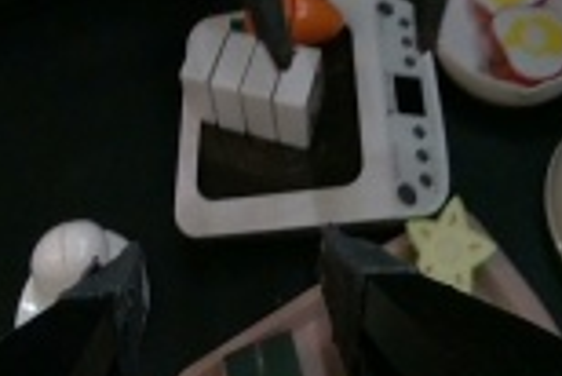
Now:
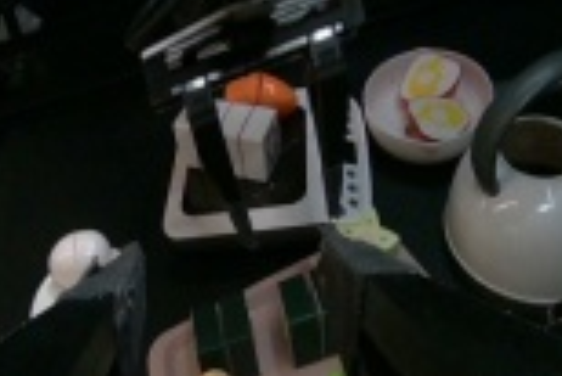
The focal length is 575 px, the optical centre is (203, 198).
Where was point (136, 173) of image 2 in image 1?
[130, 109]
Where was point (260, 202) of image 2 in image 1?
[302, 182]
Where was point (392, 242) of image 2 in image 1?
[487, 253]
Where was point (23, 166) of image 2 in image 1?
out of view
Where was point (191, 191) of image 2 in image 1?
[207, 159]
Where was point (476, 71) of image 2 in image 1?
out of view
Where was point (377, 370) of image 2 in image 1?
on the gripper
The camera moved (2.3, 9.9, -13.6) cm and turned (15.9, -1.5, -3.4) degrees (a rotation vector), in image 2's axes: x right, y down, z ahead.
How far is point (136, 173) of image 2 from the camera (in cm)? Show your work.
Match in image 1: (130, 109)
Lens distortion: small, but non-square pixels can throw off triangulation
Depth by eye: about 63.7 cm
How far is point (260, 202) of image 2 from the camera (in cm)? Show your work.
Match in image 1: (302, 182)
Lens distortion: small
With the camera's turn undone = (302, 182) rotated by (-15.9, 1.5, 3.4) degrees = (317, 352)
Parallax in y = 352 - 202 = 150 px
Pixels from centre = 352 - 198 = 154 px
Depth = (focal length * move down - pixels from centre * move ahead) / parallax = (575 * 9.9 - 154 * (-13.6)) / 150 = (5692.5 - (-2094.4)) / 150 = 7786.9 / 150 = 51.9 cm
